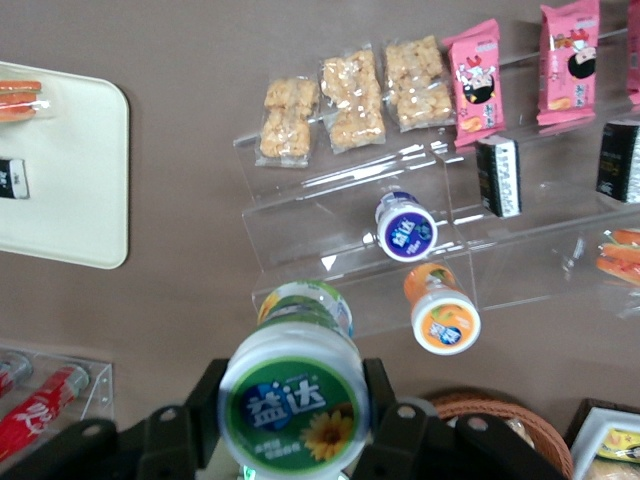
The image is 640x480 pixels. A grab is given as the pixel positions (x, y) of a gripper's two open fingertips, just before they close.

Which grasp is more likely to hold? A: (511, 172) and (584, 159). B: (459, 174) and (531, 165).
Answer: B

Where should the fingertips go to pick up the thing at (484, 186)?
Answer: [[465, 184], [525, 165]]

